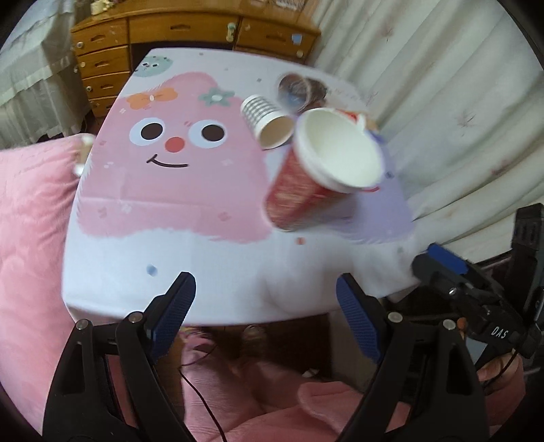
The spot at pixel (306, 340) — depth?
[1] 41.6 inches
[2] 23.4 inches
[1] 41.6 inches
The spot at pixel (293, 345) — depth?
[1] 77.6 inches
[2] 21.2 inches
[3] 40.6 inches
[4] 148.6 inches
[3] 40.6 inches
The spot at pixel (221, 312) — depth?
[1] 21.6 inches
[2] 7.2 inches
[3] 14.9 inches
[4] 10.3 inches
[4] 10.3 inches
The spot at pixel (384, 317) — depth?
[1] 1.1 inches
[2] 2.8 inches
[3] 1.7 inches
[2] 2.8 inches
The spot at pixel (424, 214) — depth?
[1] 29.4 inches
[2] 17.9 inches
[2] 17.9 inches
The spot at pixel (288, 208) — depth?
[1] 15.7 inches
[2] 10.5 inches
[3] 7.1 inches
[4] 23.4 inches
[2] 10.5 inches
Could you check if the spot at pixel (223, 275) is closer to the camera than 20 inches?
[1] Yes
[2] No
[1] Yes
